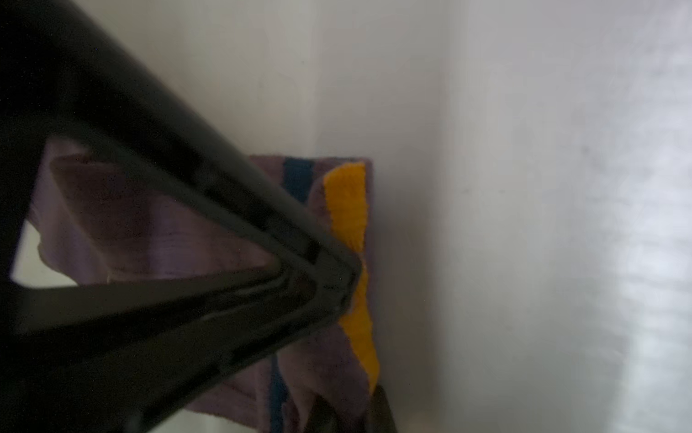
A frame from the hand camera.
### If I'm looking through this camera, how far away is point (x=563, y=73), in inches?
~2.4 inches

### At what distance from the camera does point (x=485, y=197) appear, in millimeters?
~72 millimeters

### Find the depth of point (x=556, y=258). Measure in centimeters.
~6.7 centimeters

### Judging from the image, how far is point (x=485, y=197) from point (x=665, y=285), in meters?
~0.037 meters

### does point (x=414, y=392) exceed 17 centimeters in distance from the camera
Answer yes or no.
no

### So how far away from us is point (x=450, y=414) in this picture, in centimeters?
~8.6 centimeters

